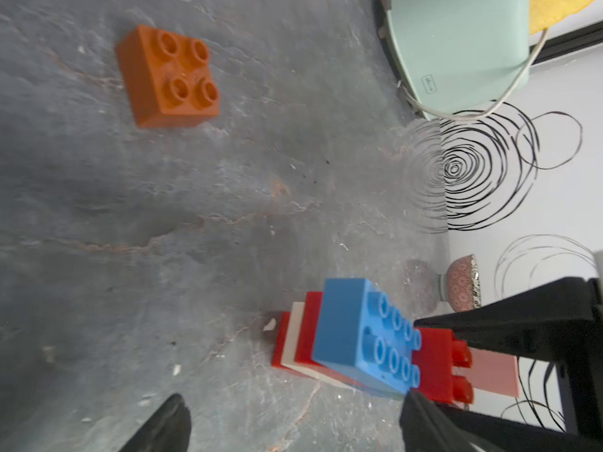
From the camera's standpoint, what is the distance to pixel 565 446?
120mm

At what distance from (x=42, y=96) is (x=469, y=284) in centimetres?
59.7

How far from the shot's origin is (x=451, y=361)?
0.506 feet

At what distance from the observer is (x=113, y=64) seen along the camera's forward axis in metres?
0.125

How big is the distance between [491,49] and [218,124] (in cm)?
41.7

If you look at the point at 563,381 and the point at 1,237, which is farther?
the point at 563,381

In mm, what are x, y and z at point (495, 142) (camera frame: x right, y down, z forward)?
(465, -189, 764)

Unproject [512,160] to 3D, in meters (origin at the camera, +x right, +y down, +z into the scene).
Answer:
(0.489, -0.142, 0.737)

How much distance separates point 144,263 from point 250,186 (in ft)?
0.252

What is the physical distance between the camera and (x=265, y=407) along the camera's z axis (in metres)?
0.178

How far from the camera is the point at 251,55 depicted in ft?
0.652

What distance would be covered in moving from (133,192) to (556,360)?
227mm

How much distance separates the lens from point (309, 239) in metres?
0.235

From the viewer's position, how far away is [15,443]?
0.089m

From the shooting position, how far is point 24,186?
9.7 cm

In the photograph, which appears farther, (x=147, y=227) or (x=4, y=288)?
(x=147, y=227)

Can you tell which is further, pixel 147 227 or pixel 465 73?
pixel 465 73
